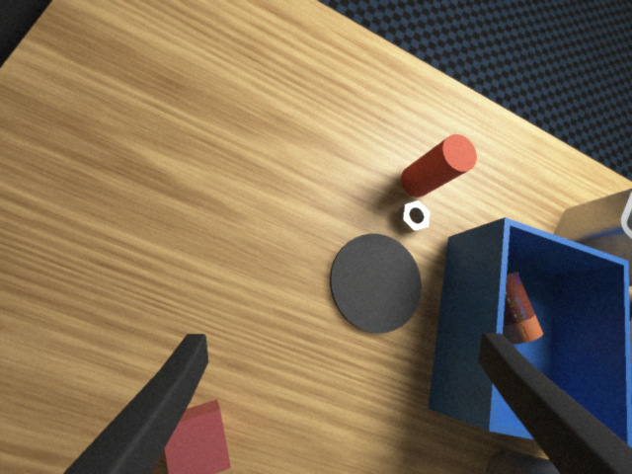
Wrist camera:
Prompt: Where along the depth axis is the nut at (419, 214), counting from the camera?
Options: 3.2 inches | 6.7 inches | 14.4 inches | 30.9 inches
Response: 14.4 inches

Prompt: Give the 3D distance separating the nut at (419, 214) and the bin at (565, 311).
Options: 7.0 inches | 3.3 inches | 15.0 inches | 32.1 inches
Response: 7.0 inches

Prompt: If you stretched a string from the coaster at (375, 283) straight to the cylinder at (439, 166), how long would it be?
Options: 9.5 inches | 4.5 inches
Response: 4.5 inches

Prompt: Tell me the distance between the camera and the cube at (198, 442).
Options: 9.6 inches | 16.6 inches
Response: 9.6 inches

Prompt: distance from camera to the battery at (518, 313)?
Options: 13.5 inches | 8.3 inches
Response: 13.5 inches

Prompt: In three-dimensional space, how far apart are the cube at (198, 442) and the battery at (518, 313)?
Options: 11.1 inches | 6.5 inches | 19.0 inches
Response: 11.1 inches

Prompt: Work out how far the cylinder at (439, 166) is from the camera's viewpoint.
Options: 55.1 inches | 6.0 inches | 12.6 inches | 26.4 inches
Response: 12.6 inches

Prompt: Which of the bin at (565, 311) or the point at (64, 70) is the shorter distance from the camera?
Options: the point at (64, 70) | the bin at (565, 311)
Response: the point at (64, 70)

